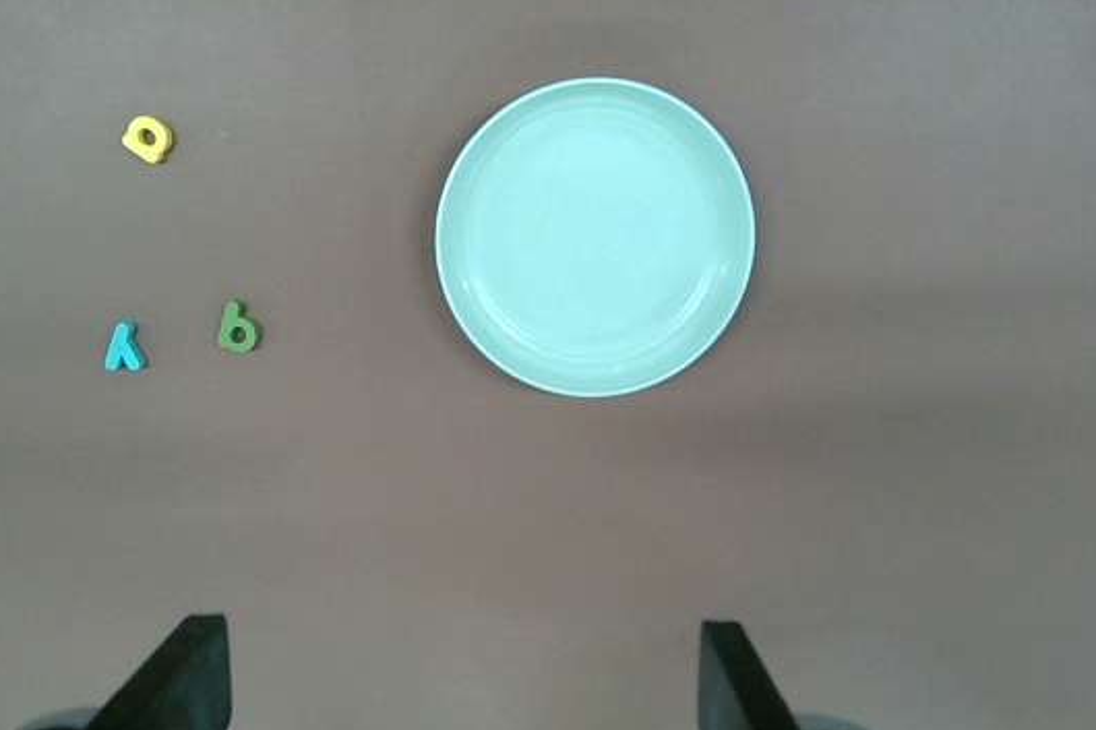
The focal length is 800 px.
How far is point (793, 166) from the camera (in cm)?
51.1
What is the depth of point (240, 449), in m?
0.560
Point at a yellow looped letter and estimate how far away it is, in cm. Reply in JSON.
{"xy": [149, 141], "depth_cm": 50.4}
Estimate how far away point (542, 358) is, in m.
0.532
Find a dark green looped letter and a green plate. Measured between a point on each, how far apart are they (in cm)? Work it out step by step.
Dark green looped letter: pixel (236, 329), depth ≈ 53.7 cm
Green plate: pixel (594, 238), depth ≈ 51.8 cm
Offset across the image ≈ 24.6 cm
Depth offset = 53.7 - 51.8 = 1.9 cm
Distance = sqrt(offset across the image^2 + depth offset^2) = sqrt(24.6^2 + 1.9^2) = 24.7 cm
